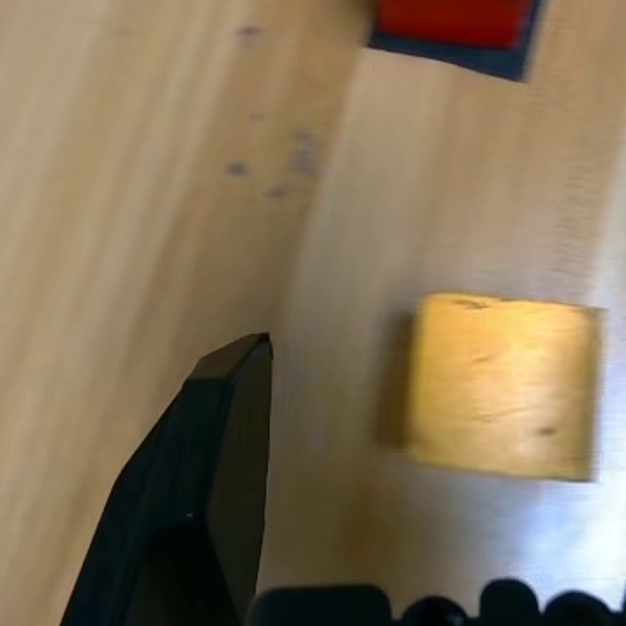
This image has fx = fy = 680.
Depth to the yellow block near (505, 372), please. Measure in millimetres. Just the number.
149
How wide is the yellow block near (505, 372) where the fingers would close on it? Measure in millimetres. Just the number.
40
Checking: how far is the red block near (421, 6) from my camera right now? Measure in millimetres. Just the number.
190
